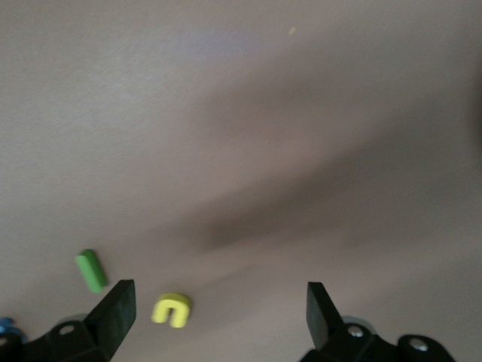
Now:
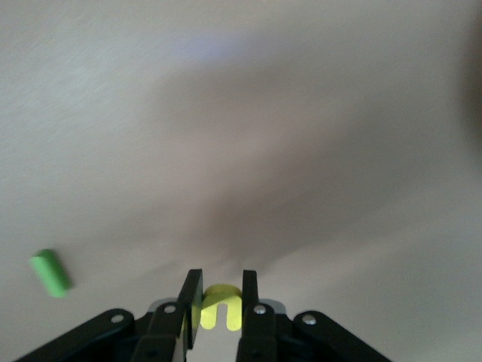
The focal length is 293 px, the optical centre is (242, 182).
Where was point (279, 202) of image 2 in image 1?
[299, 215]
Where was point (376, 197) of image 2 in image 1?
[395, 214]
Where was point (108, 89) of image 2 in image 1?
[148, 110]
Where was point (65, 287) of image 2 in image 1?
[103, 284]
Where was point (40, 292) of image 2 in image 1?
[81, 287]
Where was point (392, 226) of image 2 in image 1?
[411, 242]
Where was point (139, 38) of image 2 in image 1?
[178, 66]
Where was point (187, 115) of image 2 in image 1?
[217, 134]
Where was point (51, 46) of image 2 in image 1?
[103, 73]
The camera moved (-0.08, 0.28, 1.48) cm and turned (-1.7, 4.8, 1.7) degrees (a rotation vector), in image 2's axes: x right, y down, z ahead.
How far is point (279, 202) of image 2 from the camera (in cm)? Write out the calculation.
Same point in image 1: (299, 215)
Lens distortion: small
With the camera's turn undone = (299, 215) rotated by (1.7, -4.8, -1.7) degrees = (275, 205)
Disparity in x = 275 - 279 = -4 px, too small to triangulate
Depth by eye ≈ 18.6 cm
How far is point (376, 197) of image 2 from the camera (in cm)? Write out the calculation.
Same point in image 1: (395, 214)
Lens distortion: small
With the camera's turn undone = (395, 214) rotated by (1.7, -4.8, -1.7) degrees = (365, 200)
Disparity in x = 365 - 376 = -11 px
Pixels from centre = 365 - 242 = 123 px
Depth = (focal length × move right - pixels from centre × move ahead) / disparity = (293 × (-0.08) - 123 × 1.48) / (-11) = (-23.44 - 182.04) / (-11) = -205.48 / (-11) = 18.7 cm
